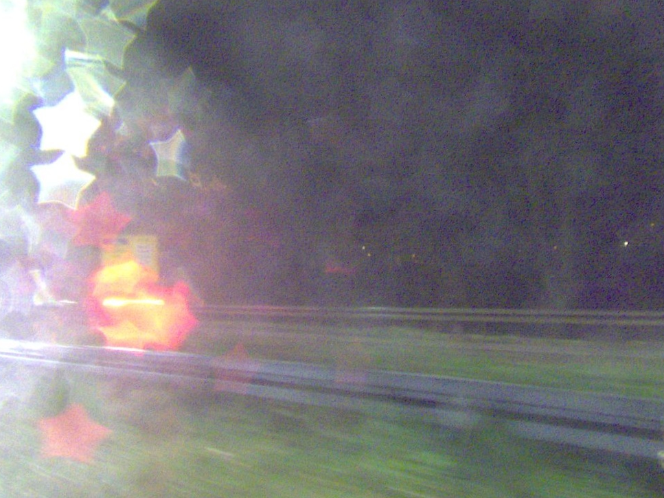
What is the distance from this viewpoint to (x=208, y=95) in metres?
2.07

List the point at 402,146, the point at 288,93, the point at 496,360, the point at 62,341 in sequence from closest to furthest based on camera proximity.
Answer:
1. the point at 288,93
2. the point at 402,146
3. the point at 496,360
4. the point at 62,341

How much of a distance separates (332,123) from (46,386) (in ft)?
22.3

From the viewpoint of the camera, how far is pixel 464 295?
20113mm

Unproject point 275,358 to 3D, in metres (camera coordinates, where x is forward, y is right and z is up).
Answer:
(5.81, -0.48, -0.90)

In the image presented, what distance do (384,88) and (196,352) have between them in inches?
158

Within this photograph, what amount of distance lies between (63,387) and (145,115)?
6198mm

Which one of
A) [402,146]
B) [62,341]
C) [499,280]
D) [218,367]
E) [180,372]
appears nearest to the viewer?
[402,146]

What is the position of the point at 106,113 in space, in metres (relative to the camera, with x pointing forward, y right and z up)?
(2.09, -0.66, 0.38)

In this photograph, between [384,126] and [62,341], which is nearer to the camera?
[384,126]

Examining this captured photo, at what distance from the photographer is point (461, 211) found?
21.3m

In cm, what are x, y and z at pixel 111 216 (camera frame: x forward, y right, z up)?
(178, -55, 8)

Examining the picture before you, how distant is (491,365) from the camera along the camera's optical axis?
15.1 feet

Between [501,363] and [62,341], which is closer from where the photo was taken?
[501,363]

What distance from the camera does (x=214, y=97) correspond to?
1.99 m

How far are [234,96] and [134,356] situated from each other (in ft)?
16.5

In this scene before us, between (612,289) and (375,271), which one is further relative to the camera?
(375,271)

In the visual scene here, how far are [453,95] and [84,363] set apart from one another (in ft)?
20.1

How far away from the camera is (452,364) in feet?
14.7

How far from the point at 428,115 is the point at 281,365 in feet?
10.3

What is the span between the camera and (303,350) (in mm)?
5179

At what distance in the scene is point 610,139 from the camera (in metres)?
15.5

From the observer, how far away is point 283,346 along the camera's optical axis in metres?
5.73
